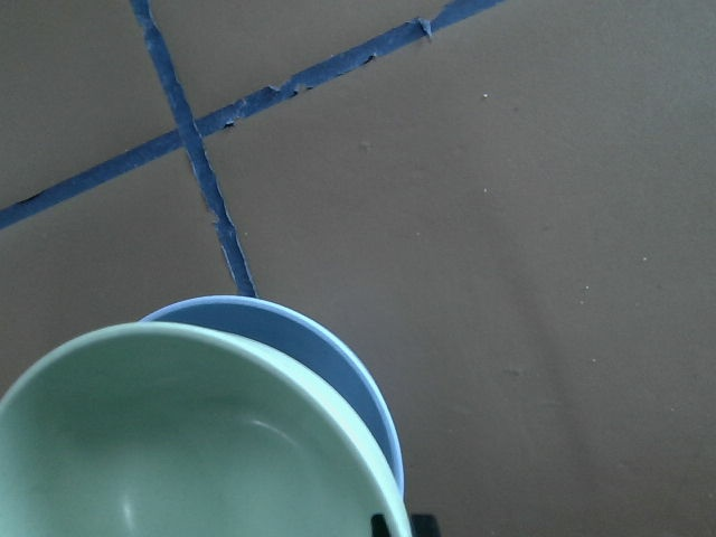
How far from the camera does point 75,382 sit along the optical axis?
0.174m

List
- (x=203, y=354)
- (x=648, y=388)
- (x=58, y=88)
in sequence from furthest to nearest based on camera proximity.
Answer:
1. (x=58, y=88)
2. (x=648, y=388)
3. (x=203, y=354)

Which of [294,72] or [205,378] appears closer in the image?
[205,378]

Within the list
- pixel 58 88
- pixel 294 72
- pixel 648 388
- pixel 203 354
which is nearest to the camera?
pixel 203 354

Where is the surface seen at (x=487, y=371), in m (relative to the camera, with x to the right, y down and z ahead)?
(0.059, 0.049, 0.240)

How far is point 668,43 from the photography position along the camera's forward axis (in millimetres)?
227

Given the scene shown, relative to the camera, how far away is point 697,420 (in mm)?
226

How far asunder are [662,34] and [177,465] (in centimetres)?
27.2

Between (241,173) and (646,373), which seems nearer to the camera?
(646,373)

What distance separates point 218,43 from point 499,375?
0.213m

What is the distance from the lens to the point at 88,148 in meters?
0.271

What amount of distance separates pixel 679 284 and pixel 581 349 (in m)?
0.051

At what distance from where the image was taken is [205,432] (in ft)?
0.637

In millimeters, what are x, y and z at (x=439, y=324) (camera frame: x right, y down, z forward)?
(37, 27, 243)

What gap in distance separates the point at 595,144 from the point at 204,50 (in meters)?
0.194

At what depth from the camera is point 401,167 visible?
246mm

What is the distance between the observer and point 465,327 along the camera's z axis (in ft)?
0.792

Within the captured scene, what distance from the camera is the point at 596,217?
9.14 inches

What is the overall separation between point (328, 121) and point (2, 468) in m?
0.190

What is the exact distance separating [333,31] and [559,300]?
16.6 cm

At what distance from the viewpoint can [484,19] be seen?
9.42 inches

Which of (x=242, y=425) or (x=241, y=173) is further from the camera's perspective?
(x=241, y=173)

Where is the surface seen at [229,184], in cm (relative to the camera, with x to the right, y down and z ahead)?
(-6.5, -4.2, 25.9)
